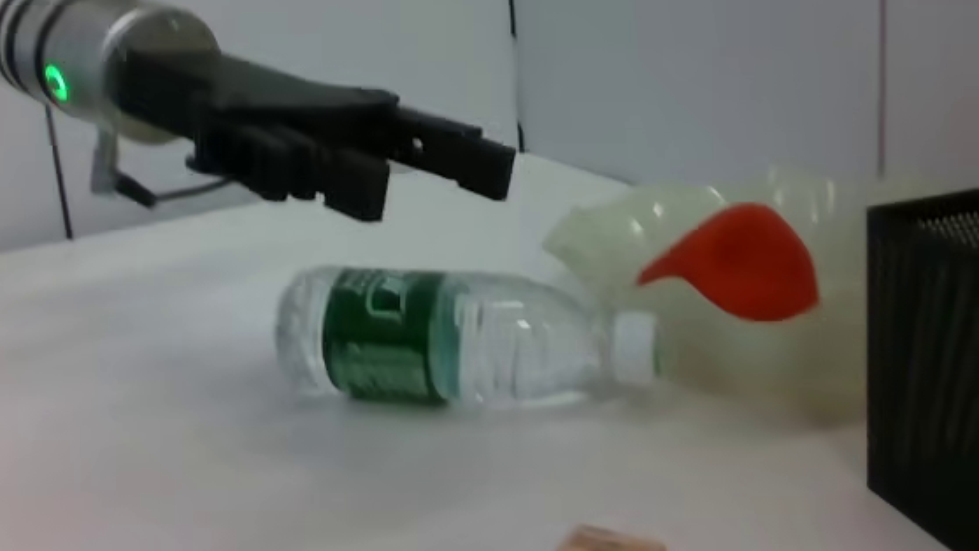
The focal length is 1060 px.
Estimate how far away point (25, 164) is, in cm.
84.3
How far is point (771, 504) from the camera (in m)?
0.396
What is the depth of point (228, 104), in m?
0.357
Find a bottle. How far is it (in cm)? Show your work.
Pixel: (460, 341)
Opposite edges: (275, 333), (652, 348)
Size in the image = sqrt((652 - 275)**2 + (348 - 333)**2) = 377 px
Actual size ~ 17.4 cm
Distance = focal length * actual size / size in the image = 1060 * 17.4 / 377 = 48.9 cm
